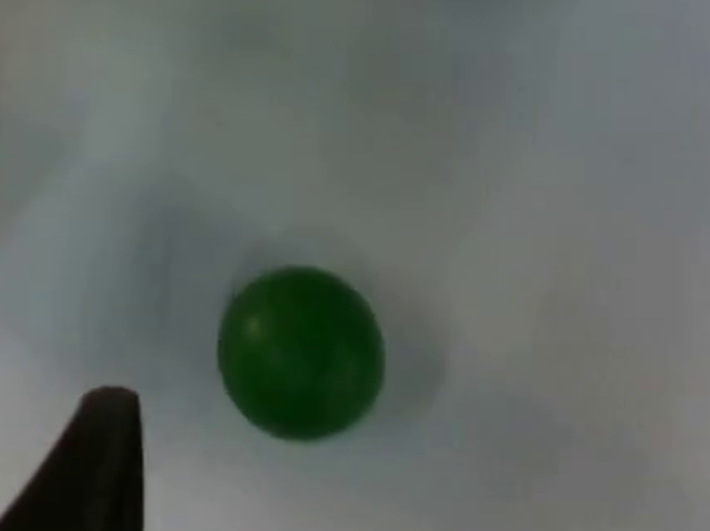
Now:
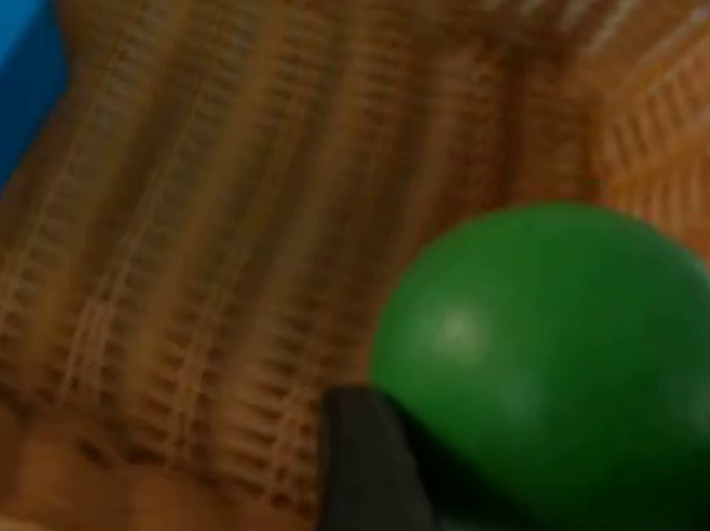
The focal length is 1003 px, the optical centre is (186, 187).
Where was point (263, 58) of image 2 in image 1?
out of view
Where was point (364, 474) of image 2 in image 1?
on the gripper
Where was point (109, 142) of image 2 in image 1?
out of view
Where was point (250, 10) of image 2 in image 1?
out of view
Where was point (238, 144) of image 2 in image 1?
out of view
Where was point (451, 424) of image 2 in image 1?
moved
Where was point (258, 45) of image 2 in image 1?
out of view
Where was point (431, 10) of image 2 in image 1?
out of view
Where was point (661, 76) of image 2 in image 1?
out of view
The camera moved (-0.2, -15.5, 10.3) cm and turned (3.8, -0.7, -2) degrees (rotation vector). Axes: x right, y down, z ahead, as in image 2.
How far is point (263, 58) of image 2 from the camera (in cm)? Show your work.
In image 1: out of view, so can't triangulate
Depth by eye ≈ 26.1 cm
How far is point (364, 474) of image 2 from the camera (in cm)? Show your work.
In image 1: it moves with the camera, so can't triangulate
Depth by eye ≈ 9.2 cm
